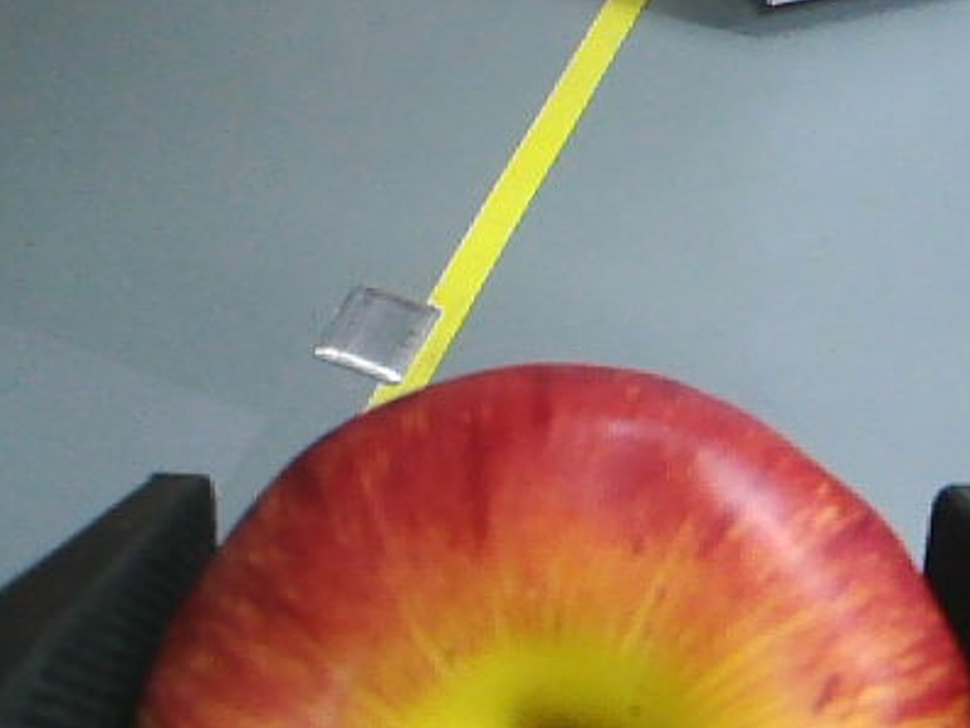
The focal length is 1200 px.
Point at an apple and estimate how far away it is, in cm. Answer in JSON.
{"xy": [550, 629], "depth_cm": 9.5}
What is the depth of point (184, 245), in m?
1.54
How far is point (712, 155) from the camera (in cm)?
156.4
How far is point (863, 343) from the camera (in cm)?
137.8
